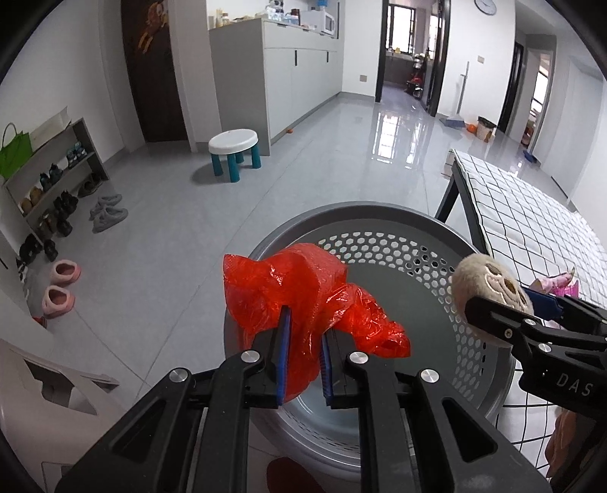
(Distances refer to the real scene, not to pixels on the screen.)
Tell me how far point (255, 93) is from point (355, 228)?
1.173 metres

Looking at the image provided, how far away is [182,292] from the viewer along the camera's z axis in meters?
0.707

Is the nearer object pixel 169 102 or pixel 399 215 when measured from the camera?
pixel 399 215

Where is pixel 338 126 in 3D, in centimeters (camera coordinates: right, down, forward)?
(28.3, -105.1, 169.5)

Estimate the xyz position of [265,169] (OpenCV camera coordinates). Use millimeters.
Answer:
(-207, -458, 1198)

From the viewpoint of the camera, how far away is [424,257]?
0.262 m

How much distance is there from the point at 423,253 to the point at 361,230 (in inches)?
3.32

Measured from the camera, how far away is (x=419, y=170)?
1.284m

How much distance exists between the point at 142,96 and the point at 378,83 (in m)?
2.715

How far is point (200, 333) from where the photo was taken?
0.619 meters

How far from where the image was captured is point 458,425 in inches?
1.74

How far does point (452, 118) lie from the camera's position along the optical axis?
2036 mm

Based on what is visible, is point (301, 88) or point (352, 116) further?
point (352, 116)

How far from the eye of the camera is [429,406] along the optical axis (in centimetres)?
5.0

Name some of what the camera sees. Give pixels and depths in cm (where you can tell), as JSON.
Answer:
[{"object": "round grey perforated basket", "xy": [383, 242], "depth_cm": 27.8}, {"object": "shoe rack", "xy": [53, 178]}, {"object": "white stool", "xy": [235, 152], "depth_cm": 99.5}, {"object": "plush", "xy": [489, 296], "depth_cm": 10.6}, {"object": "crumpled red plastic bag", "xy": [300, 296], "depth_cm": 10.2}]

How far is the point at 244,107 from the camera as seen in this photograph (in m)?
1.105

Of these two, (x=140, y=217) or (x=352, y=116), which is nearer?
(x=140, y=217)

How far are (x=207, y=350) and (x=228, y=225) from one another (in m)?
0.512
